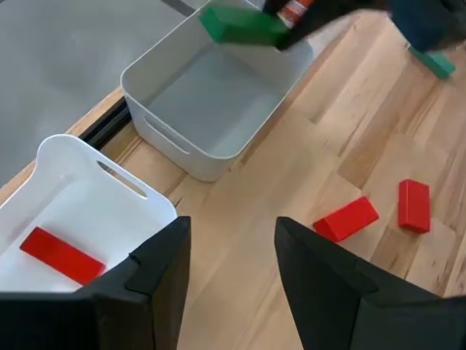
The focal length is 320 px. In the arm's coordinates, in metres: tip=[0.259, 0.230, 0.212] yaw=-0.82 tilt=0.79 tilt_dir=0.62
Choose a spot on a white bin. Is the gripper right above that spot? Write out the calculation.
White bin: at (82, 210)
Spot straight below the gripper: (192, 290)
Error right in the picture ≈ -0.117 m
Error up in the picture ≈ 0.076 m
Picture right, in the arm's axes = (cos(yaw), sin(yaw)) = (cos(-0.82), sin(-0.82)) = (0.682, -0.731)
Picture up, in the arm's axes = (-sin(yaw), cos(yaw)) = (0.731, 0.682)
Move = error right × picture right + error up × picture up = -0.117 × (0.682, -0.731) + 0.076 × (0.731, 0.682) = (-0.024, 0.137) m
Target = tip + move = (0.259, 0.230) + (-0.024, 0.137) = (0.235, 0.367) m
Length of the move = √((-0.024)² + 0.137²) = 0.139 m
Lined up (within 0.02 m)? 0.139 ≥ 0.02, so no
